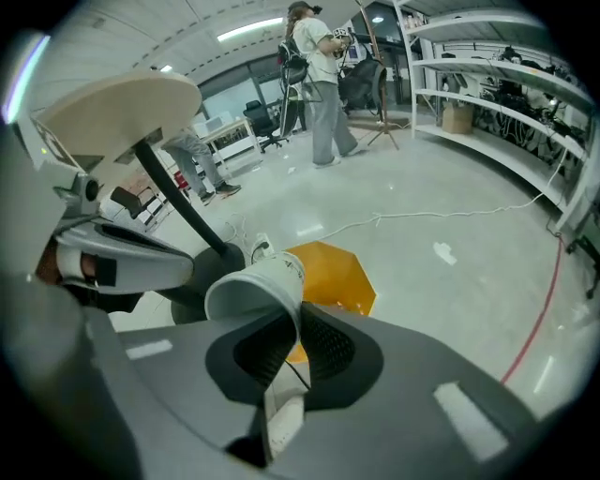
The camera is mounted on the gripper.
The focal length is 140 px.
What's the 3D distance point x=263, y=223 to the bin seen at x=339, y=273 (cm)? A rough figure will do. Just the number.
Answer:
69
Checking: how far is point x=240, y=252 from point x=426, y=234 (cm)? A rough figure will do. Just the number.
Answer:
95
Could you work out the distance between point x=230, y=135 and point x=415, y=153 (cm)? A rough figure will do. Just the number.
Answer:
467
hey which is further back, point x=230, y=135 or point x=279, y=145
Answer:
point x=230, y=135
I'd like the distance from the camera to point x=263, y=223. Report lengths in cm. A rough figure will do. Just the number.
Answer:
91
